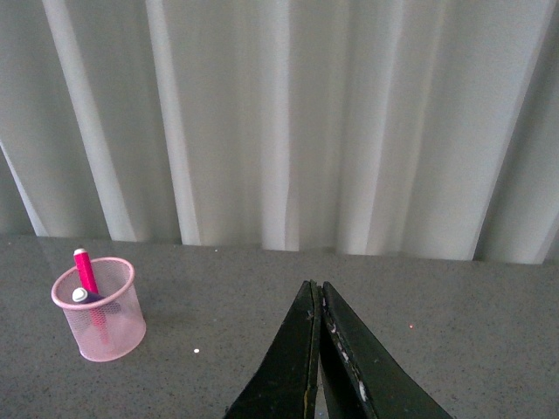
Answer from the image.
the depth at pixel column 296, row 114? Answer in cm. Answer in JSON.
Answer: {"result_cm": 51.8}
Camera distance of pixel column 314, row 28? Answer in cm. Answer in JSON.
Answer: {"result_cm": 47.8}
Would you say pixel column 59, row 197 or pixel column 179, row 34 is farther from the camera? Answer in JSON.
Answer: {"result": "pixel column 59, row 197"}
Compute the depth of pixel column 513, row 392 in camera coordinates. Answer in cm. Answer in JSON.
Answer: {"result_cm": 38.0}
